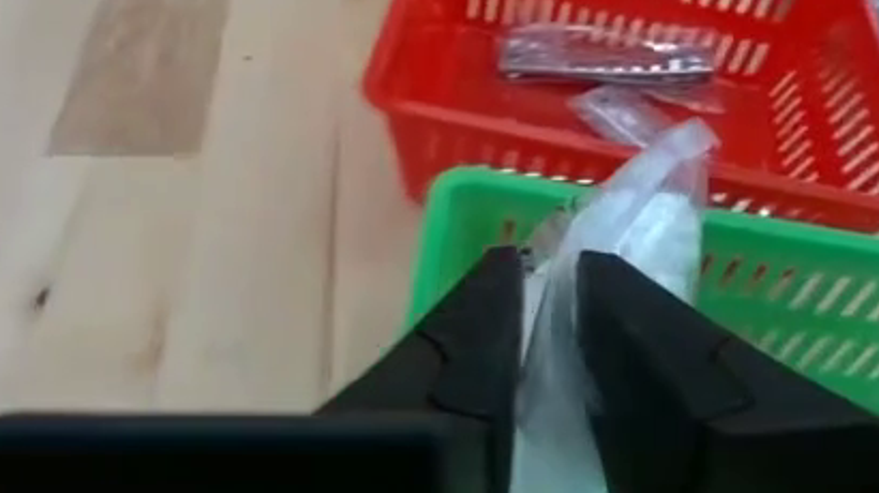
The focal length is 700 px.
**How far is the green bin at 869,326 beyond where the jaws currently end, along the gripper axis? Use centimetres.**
Approximately 5.8 centimetres

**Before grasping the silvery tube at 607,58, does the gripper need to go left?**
No

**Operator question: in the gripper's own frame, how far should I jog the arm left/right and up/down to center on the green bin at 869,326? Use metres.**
0.091 metres right and 0.051 metres down

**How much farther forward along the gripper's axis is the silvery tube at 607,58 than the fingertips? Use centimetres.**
Approximately 16.2 centimetres

